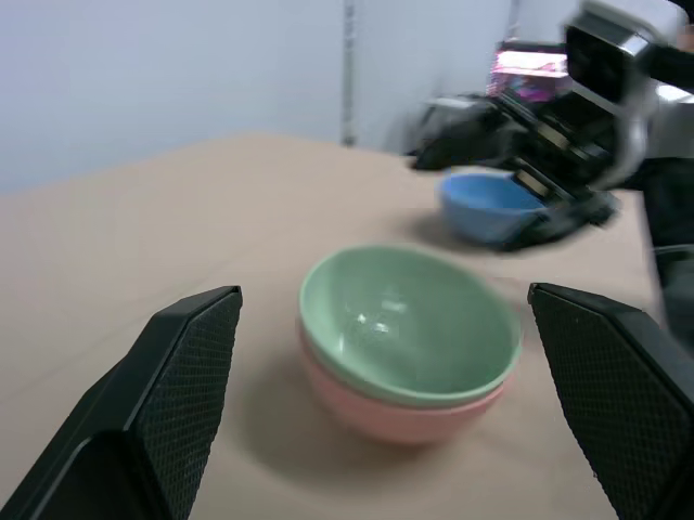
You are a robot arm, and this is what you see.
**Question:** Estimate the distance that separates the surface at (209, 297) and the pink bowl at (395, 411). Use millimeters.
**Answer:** 141 mm.

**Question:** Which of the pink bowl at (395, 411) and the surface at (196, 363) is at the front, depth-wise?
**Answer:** The surface at (196, 363).

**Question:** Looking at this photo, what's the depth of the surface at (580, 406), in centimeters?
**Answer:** 8.1 cm.

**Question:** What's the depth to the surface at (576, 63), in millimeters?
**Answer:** 224 mm.

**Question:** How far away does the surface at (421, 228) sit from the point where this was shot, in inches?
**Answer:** 19.7 in.

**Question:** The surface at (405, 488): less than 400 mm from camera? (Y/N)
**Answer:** Y.

